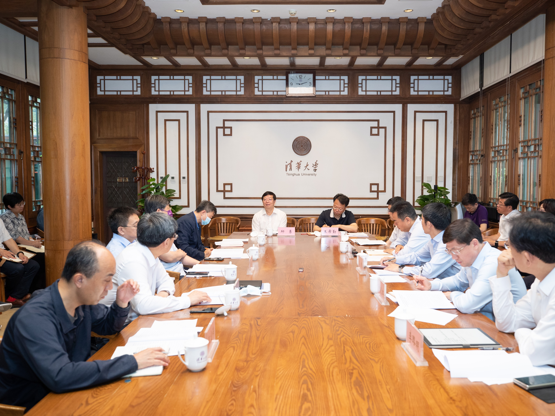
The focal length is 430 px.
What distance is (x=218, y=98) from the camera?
753 centimetres

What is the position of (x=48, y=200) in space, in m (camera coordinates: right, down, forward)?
(-2.28, -0.08, 4.47)

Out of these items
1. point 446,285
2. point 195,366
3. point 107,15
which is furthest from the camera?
point 107,15

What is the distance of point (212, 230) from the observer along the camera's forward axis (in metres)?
7.22

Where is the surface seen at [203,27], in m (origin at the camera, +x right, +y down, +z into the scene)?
(-0.97, -2.38, 5.79)

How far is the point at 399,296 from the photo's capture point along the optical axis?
2422 millimetres

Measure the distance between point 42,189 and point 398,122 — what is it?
5.59 metres

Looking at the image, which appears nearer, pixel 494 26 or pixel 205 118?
pixel 494 26

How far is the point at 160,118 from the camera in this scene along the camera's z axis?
7.62 m

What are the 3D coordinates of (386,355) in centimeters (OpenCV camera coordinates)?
(43, 58, 168)

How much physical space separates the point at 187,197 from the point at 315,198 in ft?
7.38

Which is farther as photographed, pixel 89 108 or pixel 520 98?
pixel 89 108

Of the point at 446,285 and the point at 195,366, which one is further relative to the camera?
the point at 446,285

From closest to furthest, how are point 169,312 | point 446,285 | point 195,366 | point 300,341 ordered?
point 195,366, point 300,341, point 169,312, point 446,285

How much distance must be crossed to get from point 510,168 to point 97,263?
568 centimetres

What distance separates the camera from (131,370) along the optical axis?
5.05 ft

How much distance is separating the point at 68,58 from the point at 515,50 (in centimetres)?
527

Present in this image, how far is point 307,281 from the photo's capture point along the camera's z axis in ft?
9.73

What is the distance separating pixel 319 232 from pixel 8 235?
3.65m

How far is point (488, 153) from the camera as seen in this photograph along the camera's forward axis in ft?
21.4

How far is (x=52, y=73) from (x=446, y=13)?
4380mm

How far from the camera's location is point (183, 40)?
6.01 m

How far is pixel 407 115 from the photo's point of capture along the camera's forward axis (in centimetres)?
739
